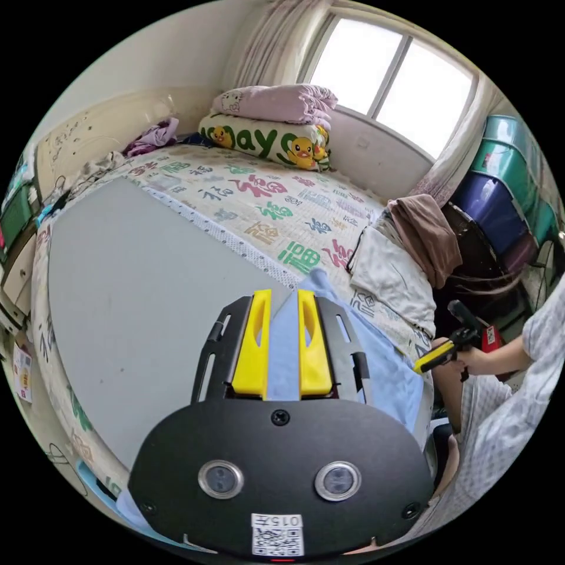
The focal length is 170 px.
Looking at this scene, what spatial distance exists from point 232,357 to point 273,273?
0.288 m

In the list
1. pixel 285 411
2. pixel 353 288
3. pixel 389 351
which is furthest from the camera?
pixel 353 288

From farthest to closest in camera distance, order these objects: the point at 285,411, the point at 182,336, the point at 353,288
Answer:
the point at 353,288 > the point at 182,336 > the point at 285,411

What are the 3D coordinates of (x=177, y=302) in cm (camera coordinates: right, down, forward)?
(-18.9, 2.7, 25.6)

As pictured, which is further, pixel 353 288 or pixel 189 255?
pixel 353 288

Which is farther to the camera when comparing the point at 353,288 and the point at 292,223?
the point at 292,223

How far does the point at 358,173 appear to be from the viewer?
114.5 centimetres

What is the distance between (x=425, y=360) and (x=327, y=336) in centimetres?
41.5

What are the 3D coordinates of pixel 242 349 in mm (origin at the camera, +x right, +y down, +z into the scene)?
(-21, 30, 76)

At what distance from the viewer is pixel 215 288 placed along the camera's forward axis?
294mm

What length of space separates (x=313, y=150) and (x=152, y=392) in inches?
48.77

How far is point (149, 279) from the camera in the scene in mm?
262

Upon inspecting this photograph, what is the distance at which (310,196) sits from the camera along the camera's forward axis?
0.666 m

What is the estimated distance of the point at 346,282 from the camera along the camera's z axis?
0.406 metres

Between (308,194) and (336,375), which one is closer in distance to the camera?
(336,375)

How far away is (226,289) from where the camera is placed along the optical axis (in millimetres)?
297

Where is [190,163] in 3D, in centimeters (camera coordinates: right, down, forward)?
(-50.9, -67.1, 65.8)

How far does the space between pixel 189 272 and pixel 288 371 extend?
258 mm

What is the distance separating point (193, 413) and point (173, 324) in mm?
243

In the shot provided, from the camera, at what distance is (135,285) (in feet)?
0.808

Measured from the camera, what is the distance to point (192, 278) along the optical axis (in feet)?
0.957

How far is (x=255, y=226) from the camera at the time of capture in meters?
0.439

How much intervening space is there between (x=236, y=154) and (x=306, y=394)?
1282 mm
